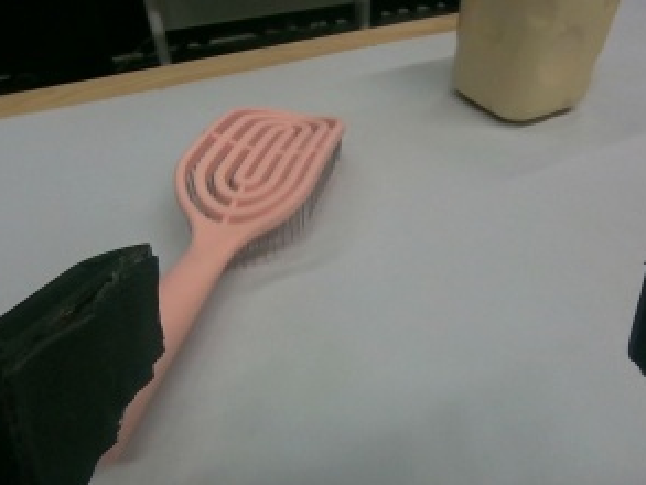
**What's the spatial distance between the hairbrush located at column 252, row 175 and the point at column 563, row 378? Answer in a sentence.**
In the real scene, the hairbrush located at column 252, row 175 and the point at column 563, row 378 are separated by 6.8 inches, point to point.

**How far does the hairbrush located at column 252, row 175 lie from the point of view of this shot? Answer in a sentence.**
The hairbrush located at column 252, row 175 sits 9.8 inches from the camera.

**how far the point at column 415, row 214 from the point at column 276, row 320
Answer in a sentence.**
The point at column 415, row 214 and the point at column 276, row 320 sit about 4.0 inches from each other.

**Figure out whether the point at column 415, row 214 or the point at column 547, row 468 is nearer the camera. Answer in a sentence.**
Weighing the point at column 547, row 468 against the point at column 415, row 214 for camera distance, the nearer is the point at column 547, row 468.

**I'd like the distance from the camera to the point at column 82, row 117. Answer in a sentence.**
The distance between the camera and the point at column 82, row 117 comes out to 14.2 inches.

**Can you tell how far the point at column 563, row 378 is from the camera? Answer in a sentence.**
The estimated depth of the point at column 563, row 378 from the camera is 7.3 inches.

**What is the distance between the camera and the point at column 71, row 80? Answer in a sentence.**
The depth at the point at column 71, row 80 is 63.5 inches.

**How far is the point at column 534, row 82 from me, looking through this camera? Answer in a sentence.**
The camera is separated from the point at column 534, row 82 by 12.3 inches.

